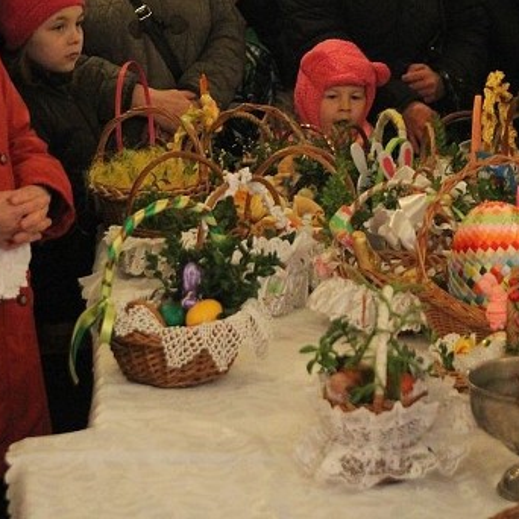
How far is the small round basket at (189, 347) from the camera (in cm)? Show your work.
Edges: (109, 344), (266, 347)
Actual size ≈ 25.7 cm
Size in pixels = √((266 − 109)² + (347 − 344)²) = 157 px
Focal length ≈ 1530 px
Distance = focal length × actual size ÷ size in pixels = 1530 × 25.7 ÷ 157 = 250.5 cm
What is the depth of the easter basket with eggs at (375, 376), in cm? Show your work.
Edges: (385, 287), (385, 484)
Actual size ≈ 27.0 cm
Size in pixels = 484 − 287 = 197 px
Distance = focal length × actual size ÷ size in pixels = 1530 × 27.0 ÷ 197 = 209.7 cm
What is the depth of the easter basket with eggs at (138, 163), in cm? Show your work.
Edges: (128, 62), (191, 196)
Actual size ≈ 33.0 cm
Size in pixels = √((191 − 128)² + (196 − 62)²) = 148 px
Distance = focal length × actual size ÷ size in pixels = 1530 × 33.0 ÷ 148 = 341.1 cm
